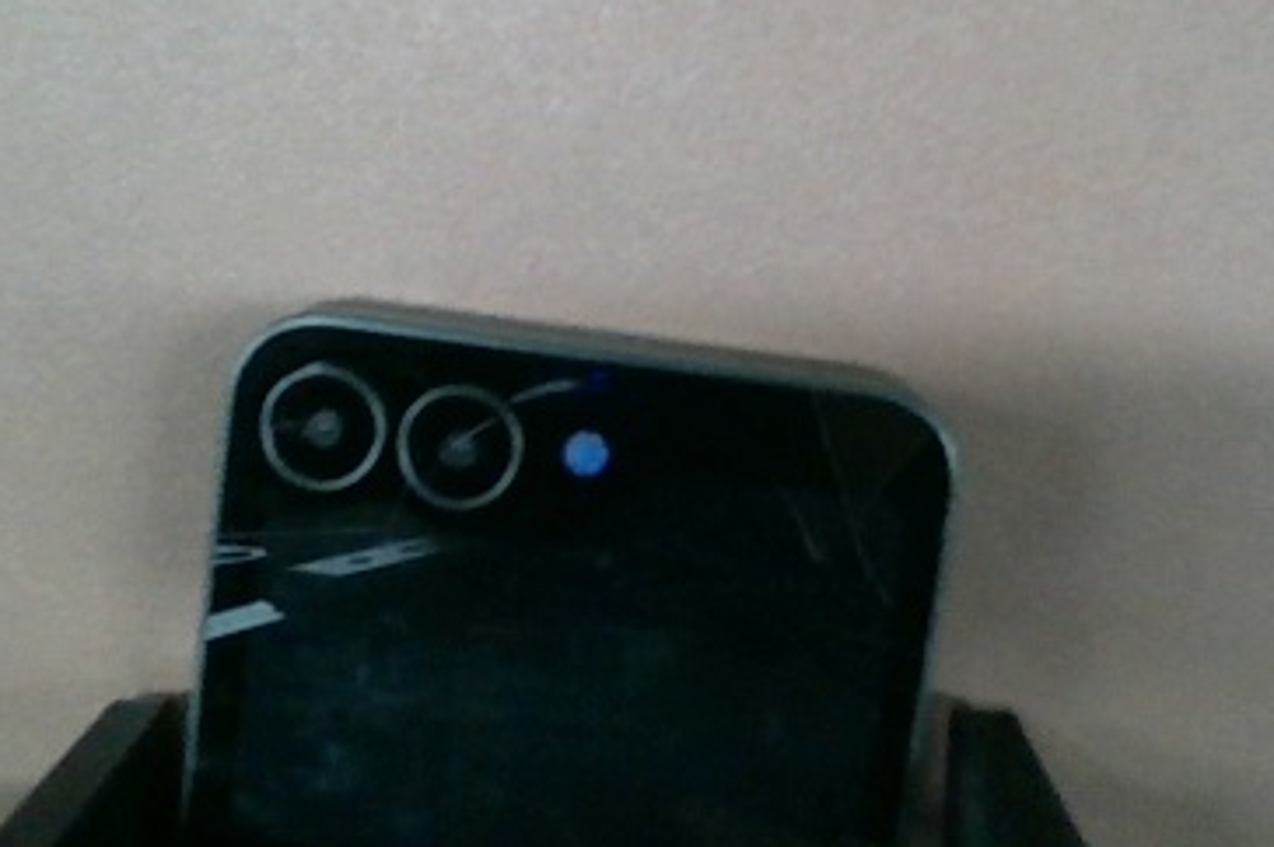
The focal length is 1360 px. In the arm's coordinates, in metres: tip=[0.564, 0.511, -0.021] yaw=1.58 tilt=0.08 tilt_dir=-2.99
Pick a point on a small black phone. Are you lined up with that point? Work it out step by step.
Small black phone: pixel (554, 722)
Where the gripper would land: (577, 747)
Error right in the picture ≈ 0.000 m
Error up in the picture ≈ 0.015 m
Picture right, in the arm's axes = (cos(yaw), sin(yaw)) = (cos(1.58), sin(1.58)) = (-0.009, 1.000)
Picture up, in the arm's axes = (-sin(yaw), cos(yaw)) = (-1.000, -0.009)
Move = error right × picture right + error up × picture up = 0.000 × (-0.009, 1.000) + 0.015 × (-1.000, -0.009) = (-0.015, 0.000) m
New position = tip + move = (0.564, 0.511) + (-0.015, 0.000) = (0.549, 0.511) m
Distance to move = √((-0.015)² + 0.000²) = 0.015 m
Lined up (within 0.02 m)? 0.015 < 0.02, so yes
